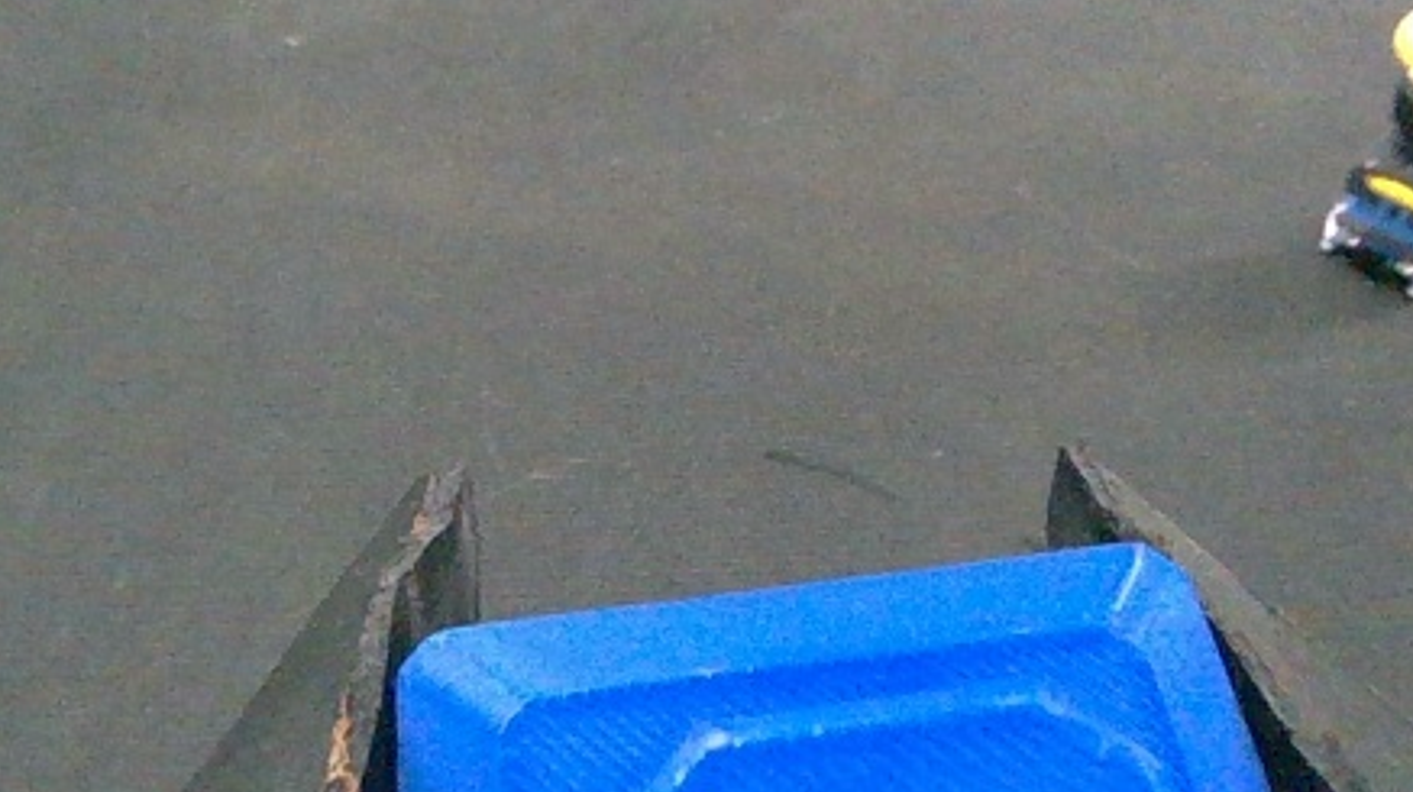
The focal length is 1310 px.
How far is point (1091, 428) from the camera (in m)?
0.352
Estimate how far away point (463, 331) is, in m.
0.401
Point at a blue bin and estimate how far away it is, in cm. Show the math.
Position in the image: (958, 767)
Endpoints: (402, 761), (1256, 761)
Size in pixels = 1256 - 402 = 854 px
True size: about 4.5 cm
Depth = focal length * true size / size in pixels = 1310 * 4.5 / 854 = 6.9 cm
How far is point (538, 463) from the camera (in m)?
0.361
